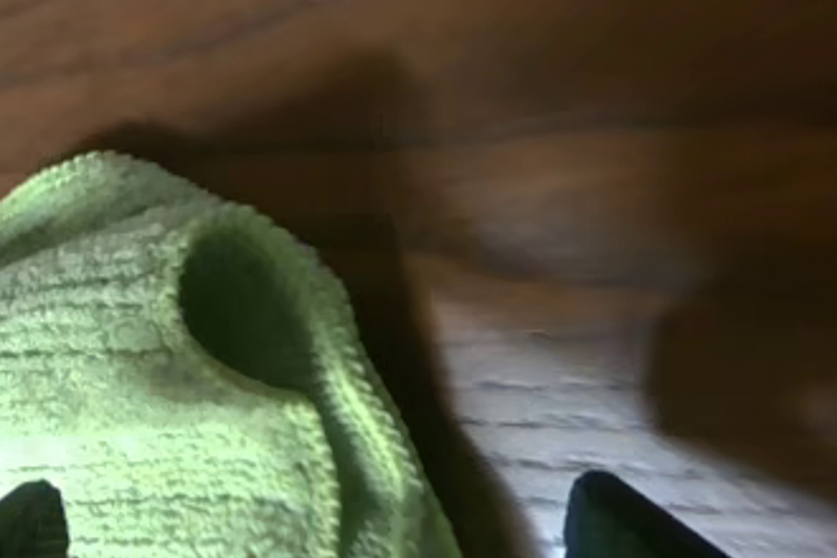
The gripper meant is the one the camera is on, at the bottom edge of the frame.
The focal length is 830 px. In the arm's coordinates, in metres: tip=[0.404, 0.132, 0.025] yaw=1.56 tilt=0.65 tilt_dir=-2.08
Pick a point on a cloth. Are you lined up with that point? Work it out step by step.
Cloth: pixel (102, 346)
Spot straight below the gripper: (397, 471)
Gap right in the picture ≈ -0.046 m
Gap up in the picture ≈ 0.013 m
Picture right, in the arm's axes = (cos(yaw), sin(yaw)) = (cos(1.56), sin(1.56)) = (0.011, 1.000)
Picture up, in the arm's axes = (-sin(yaw), cos(yaw)) = (-1.000, 0.011)
Move = gap right × picture right + gap up × picture up = -0.046 × (0.011, 1.000) + 0.013 × (-1.000, 0.011) = (-0.014, -0.046) m
Goal = tip + move = (0.404, 0.132) + (-0.014, -0.046) = (0.390, 0.086) m
Length of the move = √((-0.014)² + (-0.046)²) = 0.048 m
Lined up (within 0.02 m)? 0.048 ≥ 0.02, so no
